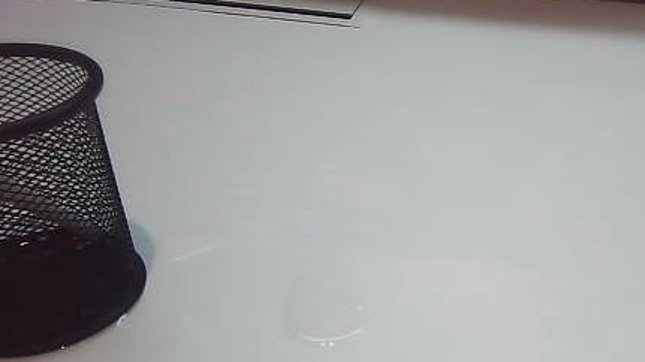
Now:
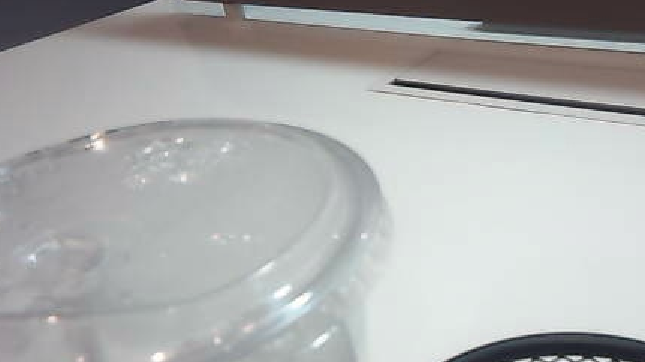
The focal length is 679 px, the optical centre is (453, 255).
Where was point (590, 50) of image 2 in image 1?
out of view
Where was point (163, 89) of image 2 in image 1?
out of view
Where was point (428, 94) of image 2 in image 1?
out of view
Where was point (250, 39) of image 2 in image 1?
out of view
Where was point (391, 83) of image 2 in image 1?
out of view
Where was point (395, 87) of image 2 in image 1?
out of view
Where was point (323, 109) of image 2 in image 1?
out of view
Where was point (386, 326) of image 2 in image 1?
out of view
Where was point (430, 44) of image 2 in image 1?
out of view
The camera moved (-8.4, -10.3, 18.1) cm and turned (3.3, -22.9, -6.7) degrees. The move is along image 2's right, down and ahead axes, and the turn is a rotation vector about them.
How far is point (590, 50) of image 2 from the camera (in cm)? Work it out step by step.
Same point in image 1: out of view, so can't triangulate
Depth: about 63.7 cm
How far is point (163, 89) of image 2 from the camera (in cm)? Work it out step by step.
Same point in image 1: out of view, so can't triangulate
Depth: about 63.1 cm
